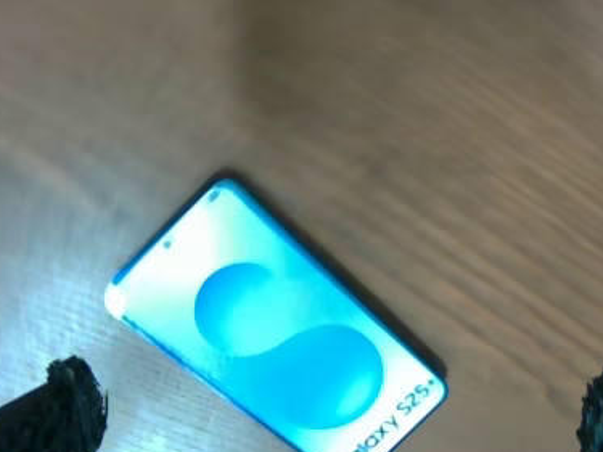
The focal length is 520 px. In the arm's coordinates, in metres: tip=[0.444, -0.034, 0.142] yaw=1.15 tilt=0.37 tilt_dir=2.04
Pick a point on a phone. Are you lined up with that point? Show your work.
Phone: at (230, 293)
Spot straight below the gripper: (261, 245)
Gap right in the image ≈ -0.013 m
Gap up in the image ≈ -0.021 m
Image right, in the arm's axes = (cos(yaw), sin(yaw)) = (cos(1.15), sin(1.15)) = (0.408, 0.913)
Image up, in the arm's axes = (-sin(yaw), cos(yaw)) = (-0.913, 0.408)
Move = gap right * image right + gap up * image up = -0.013 * (0.408, 0.913) + (-0.021) * (-0.913, 0.408) = (0.014, -0.020) m
Target = tip + move = (0.444, -0.034) + (0.014, -0.020) = (0.458, -0.054) m
Length of the move = sqrt(0.014^2 + (-0.020)^2) = 0.024 m
Lined up (within 0.02 m)? 0.024 >= 0.02, so no
